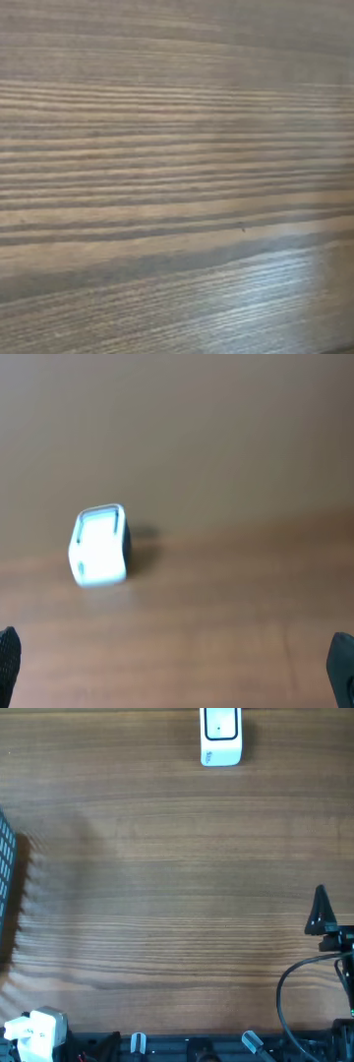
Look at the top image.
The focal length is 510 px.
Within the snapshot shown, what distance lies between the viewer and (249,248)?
0.358 metres

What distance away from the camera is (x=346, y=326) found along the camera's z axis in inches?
14.07

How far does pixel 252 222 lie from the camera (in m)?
0.368

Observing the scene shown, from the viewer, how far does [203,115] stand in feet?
1.304

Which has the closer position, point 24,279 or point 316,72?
point 24,279

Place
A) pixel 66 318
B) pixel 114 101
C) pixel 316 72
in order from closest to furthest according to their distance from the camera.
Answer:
pixel 66 318 → pixel 114 101 → pixel 316 72

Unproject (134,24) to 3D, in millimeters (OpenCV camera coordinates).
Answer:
(-33, -120, 413)

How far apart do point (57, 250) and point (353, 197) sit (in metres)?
0.245

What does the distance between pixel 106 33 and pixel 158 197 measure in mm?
138

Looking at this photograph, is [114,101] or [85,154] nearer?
[85,154]

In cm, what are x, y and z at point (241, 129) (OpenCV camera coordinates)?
(5.1, -3.7, 40.5)

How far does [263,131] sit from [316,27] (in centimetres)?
15.5

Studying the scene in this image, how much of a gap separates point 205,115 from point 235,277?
0.129m

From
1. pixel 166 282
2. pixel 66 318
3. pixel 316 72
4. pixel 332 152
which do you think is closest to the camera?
pixel 66 318

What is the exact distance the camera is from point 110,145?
354mm

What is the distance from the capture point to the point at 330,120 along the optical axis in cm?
44.9

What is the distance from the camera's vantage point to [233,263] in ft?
1.138

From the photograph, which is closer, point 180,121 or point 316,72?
point 180,121

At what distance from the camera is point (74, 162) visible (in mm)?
338

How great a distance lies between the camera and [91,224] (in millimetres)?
323

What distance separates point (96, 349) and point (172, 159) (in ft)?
0.471

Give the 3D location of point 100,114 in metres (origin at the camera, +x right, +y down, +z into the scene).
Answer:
(-0.053, -0.043, 0.363)

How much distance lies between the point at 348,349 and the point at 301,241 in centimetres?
8.4
